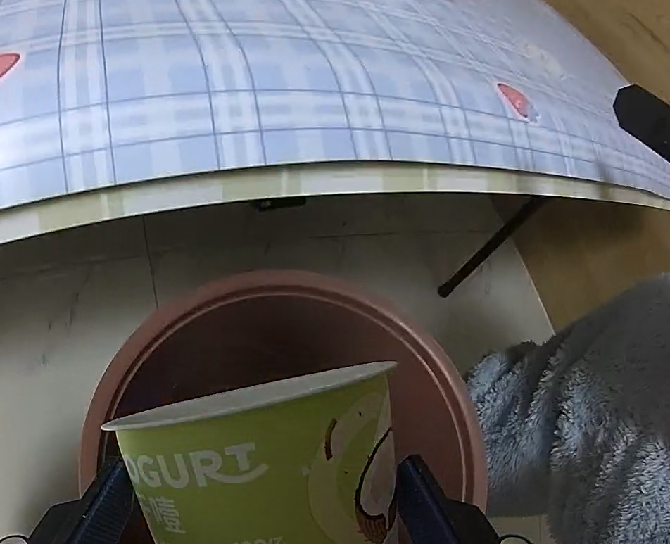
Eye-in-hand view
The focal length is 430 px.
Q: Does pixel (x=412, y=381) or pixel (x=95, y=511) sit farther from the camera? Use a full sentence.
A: Between pixel (x=412, y=381) and pixel (x=95, y=511), the greater distance from the camera belongs to pixel (x=412, y=381).
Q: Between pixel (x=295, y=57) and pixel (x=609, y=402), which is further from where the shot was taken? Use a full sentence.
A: When pixel (x=609, y=402) and pixel (x=295, y=57) are compared by camera distance, the farther is pixel (x=609, y=402).
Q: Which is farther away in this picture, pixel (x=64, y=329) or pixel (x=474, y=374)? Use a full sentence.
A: In terms of distance to the camera, between pixel (x=64, y=329) and pixel (x=474, y=374) the larger belongs to pixel (x=64, y=329).
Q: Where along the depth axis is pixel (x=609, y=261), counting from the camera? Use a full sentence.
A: Pixel (x=609, y=261) appears at a camera distance of 75.0 cm.
